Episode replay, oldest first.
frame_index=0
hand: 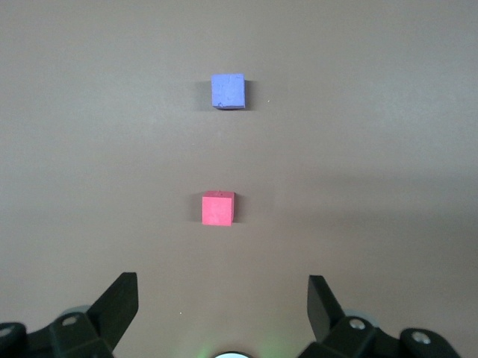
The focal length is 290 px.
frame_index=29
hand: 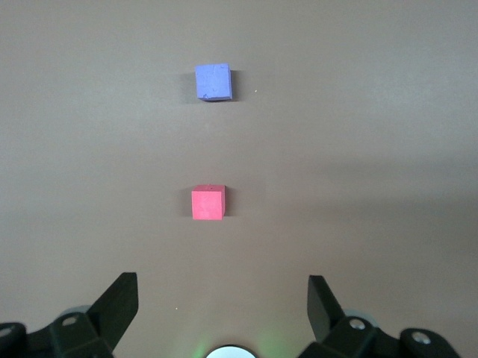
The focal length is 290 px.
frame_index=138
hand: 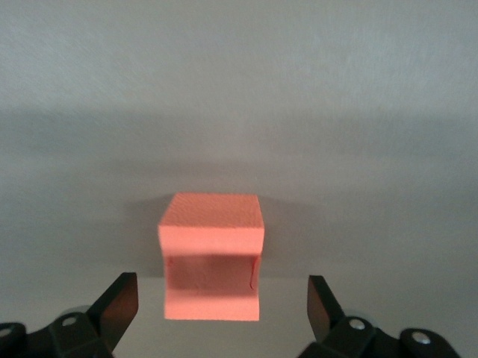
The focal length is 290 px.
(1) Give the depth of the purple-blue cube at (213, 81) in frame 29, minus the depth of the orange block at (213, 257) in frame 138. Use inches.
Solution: 14.7 inches.
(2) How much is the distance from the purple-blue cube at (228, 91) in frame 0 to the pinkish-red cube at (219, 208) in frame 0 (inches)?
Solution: About 9.0 inches.
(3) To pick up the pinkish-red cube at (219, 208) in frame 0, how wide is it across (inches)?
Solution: About 2.6 inches.
